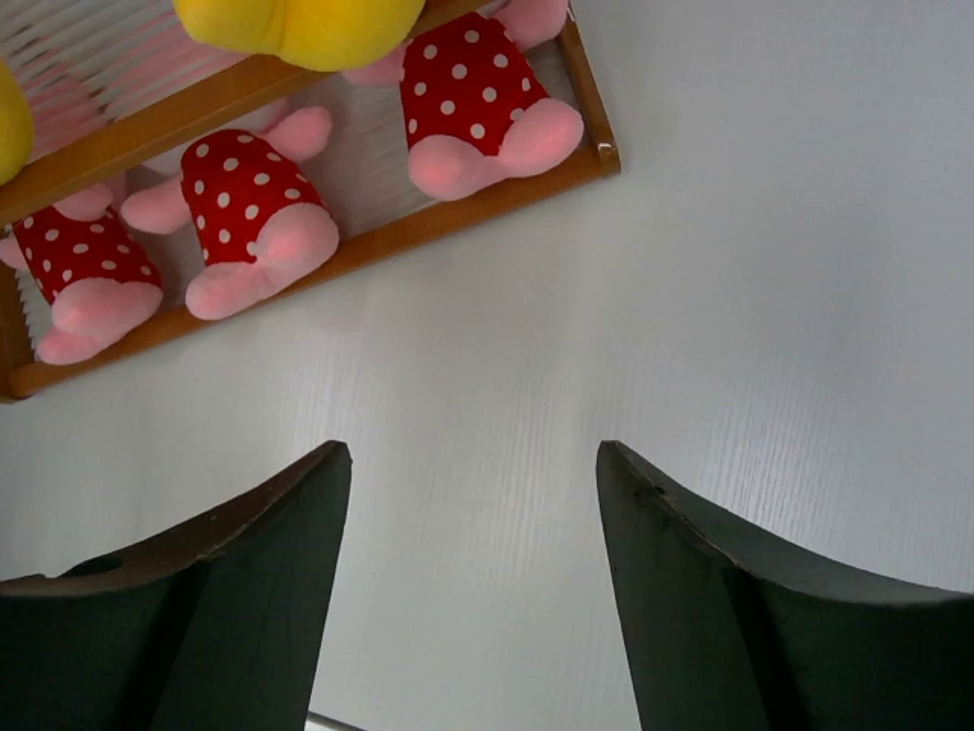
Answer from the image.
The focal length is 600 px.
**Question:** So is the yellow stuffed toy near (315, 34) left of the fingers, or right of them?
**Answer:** From what I can see, left.

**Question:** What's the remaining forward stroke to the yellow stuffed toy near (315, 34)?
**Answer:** Roughly 0.150 m ahead of the tips.

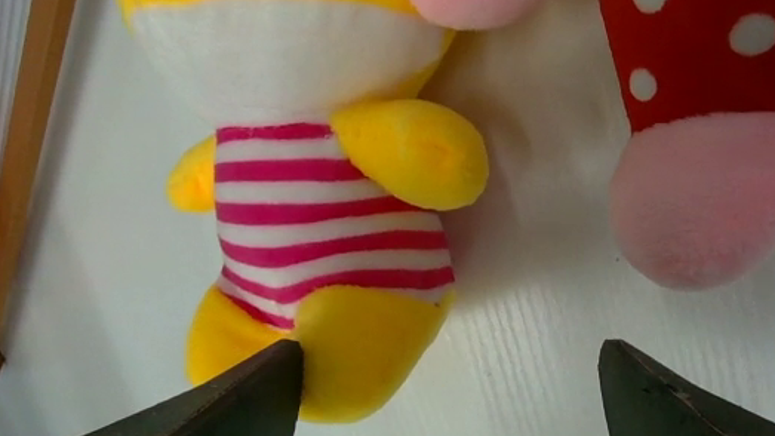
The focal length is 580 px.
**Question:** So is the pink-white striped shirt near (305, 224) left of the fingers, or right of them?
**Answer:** From what I can see, left.

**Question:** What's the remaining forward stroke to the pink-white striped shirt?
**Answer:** Roughly 0.030 m ahead of the tips.

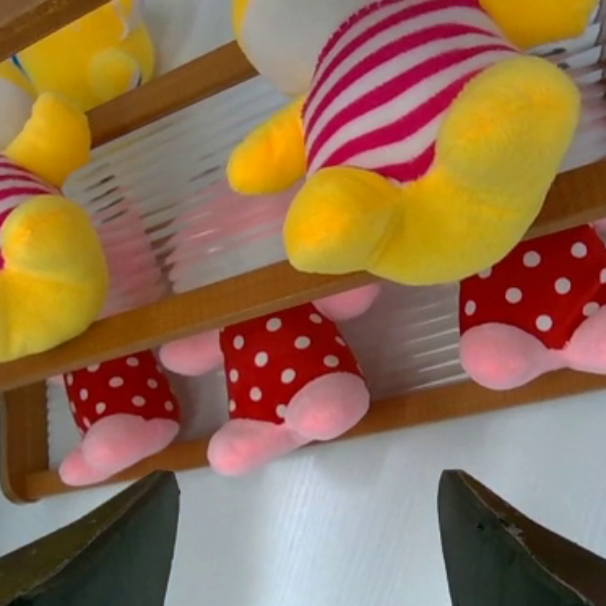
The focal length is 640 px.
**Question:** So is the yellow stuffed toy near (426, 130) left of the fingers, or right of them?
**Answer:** From what I can see, right.

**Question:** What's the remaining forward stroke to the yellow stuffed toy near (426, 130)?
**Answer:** Roughly 0.104 m ahead of the tips.

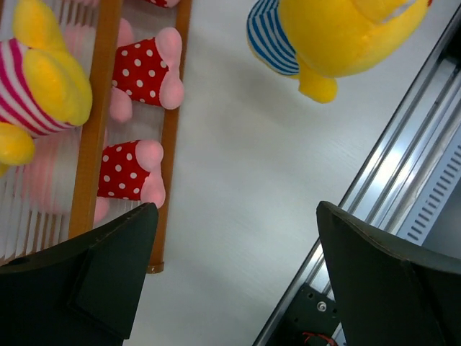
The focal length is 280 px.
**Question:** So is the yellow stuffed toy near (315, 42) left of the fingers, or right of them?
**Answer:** From what I can see, right.

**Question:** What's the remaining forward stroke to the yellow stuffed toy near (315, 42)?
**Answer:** Roughly 0.110 m ahead of the tips.

